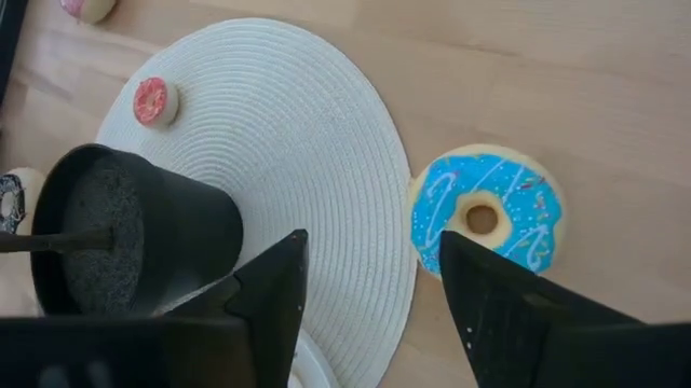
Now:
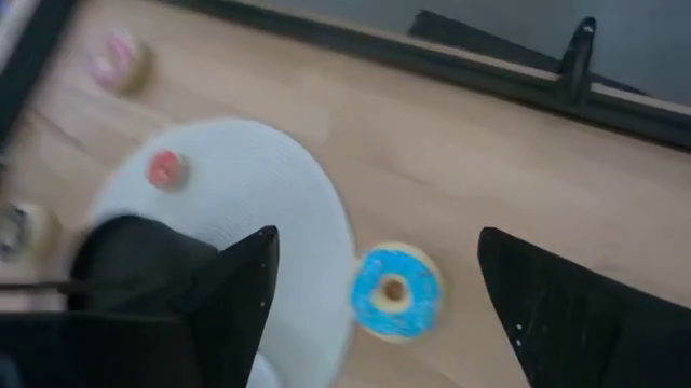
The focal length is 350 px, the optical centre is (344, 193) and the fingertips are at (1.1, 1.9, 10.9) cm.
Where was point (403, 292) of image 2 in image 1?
[497, 218]
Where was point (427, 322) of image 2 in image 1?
[543, 258]
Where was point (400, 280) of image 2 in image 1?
[489, 201]
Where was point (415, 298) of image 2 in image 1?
[518, 223]
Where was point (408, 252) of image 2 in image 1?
[496, 154]
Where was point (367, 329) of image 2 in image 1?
[440, 277]
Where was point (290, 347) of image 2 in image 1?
[338, 315]
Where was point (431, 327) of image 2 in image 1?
[549, 265]
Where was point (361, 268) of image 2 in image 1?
[422, 189]
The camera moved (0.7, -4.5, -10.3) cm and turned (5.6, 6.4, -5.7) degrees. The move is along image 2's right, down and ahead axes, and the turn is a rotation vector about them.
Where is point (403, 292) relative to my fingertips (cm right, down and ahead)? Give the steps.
In image 1: (497, 218)
Lens distortion: small
Without the rotation = (497, 218) rotated by (-5.6, -6.4, 5.7) degrees = (449, 264)
Disparity in x = 449 - 403 = 46 px
Pixels from centre = 449 - 344 = 105 px
Depth = (focal length * move right - pixels from centre * move ahead) / disparity = (350 * 0.7 - 105 * (-10.3)) / 46 = (245 - (-1081.5)) / 46 = 1326.5 / 46 = 28.8 cm
Right of the camera = (x - centre x) * depth / focal length = (403 - 344) * 28.8 / 350 = 4.9 cm
Down from the camera = (y - centre y) * depth / focal length = (292 - 193) * 28.8 / 350 = 8.1 cm
Offset = (right, down, depth) - fingertips = (4.9, 8.1, 28.8) - (1.1, 1.9, 10.9) = (3.8, 6.2, 17.9) cm
Between the fingers? no
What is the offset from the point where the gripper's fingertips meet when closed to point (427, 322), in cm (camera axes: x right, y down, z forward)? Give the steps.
In image 1: (543, 258)
Lens distortion: small
Without the rotation = (543, 258) rotated by (-5.6, -6.4, 5.7) degrees = (490, 307)
Disparity in x = 490 - 427 = 63 px
Pixels from centre = 490 - 344 = 146 px
Depth = (focal length * move right - pixels from centre * move ahead) / disparity = (350 * 0.7 - 146 * (-10.3)) / 63 = (245 - (-1503.8)) / 63 = 1748.8 / 63 = 27.8 cm
Right of the camera = (x - centre x) * depth / focal length = (427 - 344) * 27.8 / 350 = 6.6 cm
Down from the camera = (y - centre y) * depth / focal length = (322 - 193) * 27.8 / 350 = 10.2 cm
Offset = (right, down, depth) - fingertips = (6.6, 10.2, 27.8) - (1.1, 1.9, 10.9) = (5.5, 8.3, 16.9) cm
Between the fingers? no
